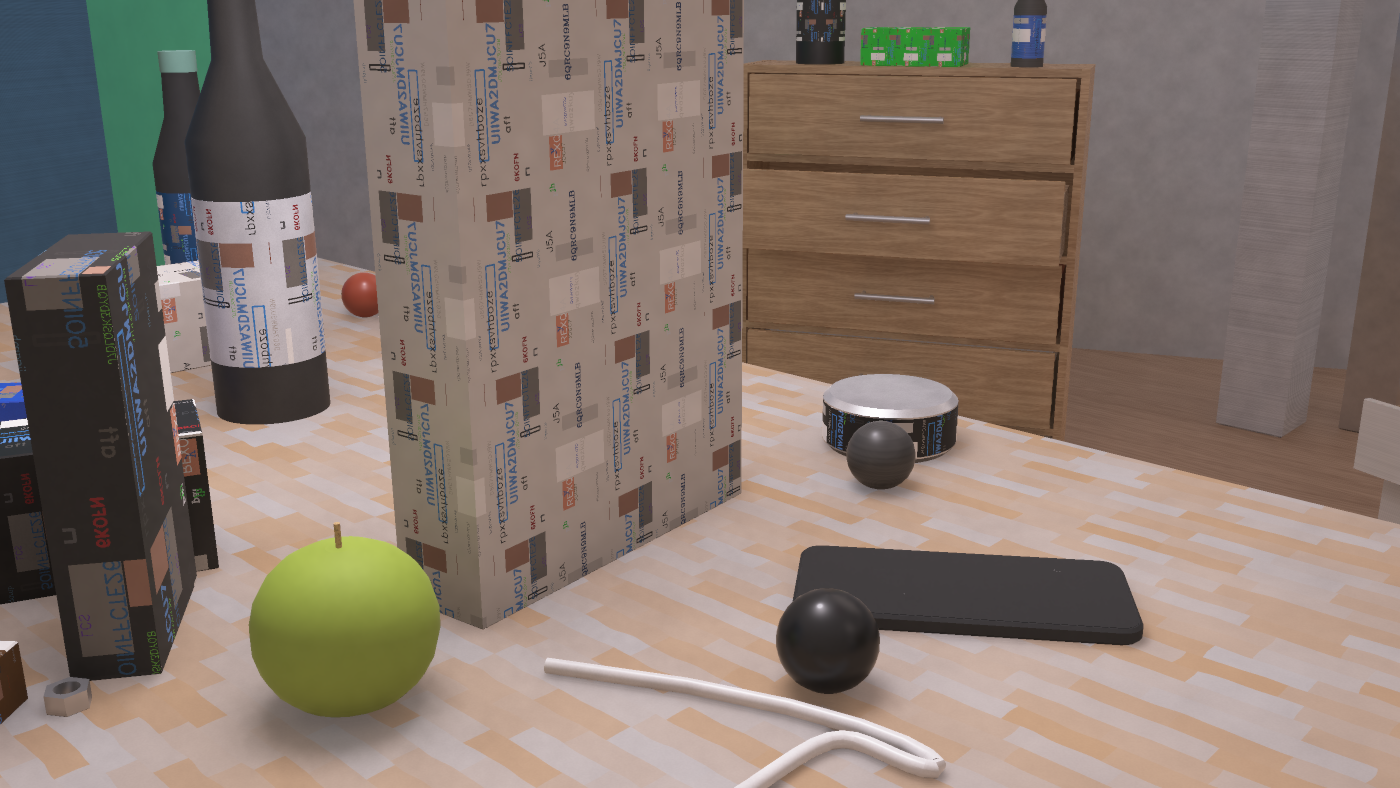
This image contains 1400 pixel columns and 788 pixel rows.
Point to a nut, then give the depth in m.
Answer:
(67,696), 0.524 m

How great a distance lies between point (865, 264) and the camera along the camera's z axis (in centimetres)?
236.4

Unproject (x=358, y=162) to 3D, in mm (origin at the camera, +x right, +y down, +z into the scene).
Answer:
(-1070, -726, 4088)

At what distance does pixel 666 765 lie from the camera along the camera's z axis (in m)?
0.490

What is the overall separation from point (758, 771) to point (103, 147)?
4.108 m

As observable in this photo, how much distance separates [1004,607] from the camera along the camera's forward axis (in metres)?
0.596

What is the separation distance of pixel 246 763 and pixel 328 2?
3.839 m

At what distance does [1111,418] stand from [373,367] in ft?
7.451

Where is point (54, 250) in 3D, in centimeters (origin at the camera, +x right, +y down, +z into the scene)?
(-27.3, -6.1, 55.1)

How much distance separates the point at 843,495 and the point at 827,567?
0.118 meters

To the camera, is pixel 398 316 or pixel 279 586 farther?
pixel 398 316

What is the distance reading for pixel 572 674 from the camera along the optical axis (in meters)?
0.550

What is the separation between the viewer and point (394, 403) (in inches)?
23.32

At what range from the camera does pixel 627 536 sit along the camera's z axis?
67.1 centimetres

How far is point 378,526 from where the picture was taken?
711 millimetres

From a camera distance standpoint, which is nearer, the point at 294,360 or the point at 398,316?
the point at 398,316

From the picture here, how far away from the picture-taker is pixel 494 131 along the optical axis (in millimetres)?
546

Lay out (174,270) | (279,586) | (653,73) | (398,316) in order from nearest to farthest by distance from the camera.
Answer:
(279,586)
(398,316)
(653,73)
(174,270)
